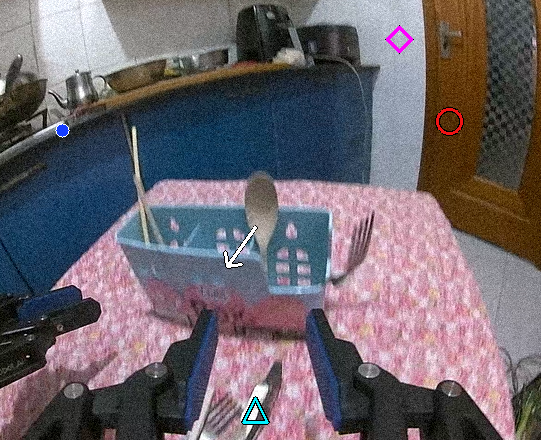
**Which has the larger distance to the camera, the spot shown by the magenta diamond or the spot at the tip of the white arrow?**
spot shown by the magenta diamond

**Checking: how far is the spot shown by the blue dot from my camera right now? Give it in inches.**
18.0

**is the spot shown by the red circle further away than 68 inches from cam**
No.

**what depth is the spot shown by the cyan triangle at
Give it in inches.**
7.6

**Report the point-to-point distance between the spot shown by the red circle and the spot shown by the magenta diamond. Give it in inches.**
18.7

